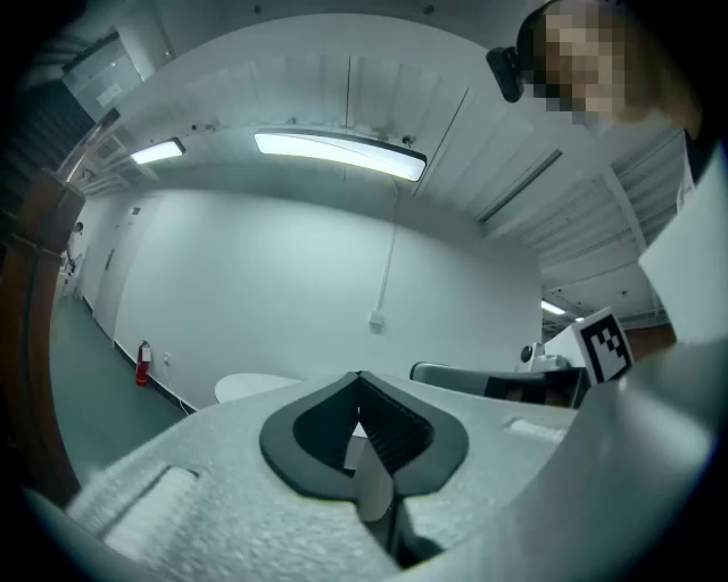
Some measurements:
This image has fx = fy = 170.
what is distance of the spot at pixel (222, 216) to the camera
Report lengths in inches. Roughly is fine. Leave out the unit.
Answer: 52
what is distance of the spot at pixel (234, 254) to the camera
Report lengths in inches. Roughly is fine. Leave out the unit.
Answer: 50
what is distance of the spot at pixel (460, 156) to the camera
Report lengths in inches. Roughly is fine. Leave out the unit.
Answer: 40
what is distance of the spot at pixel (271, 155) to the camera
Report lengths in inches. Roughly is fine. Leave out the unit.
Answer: 53
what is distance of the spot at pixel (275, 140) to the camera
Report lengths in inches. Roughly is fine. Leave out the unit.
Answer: 34
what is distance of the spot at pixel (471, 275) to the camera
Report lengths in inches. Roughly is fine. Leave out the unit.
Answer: 56
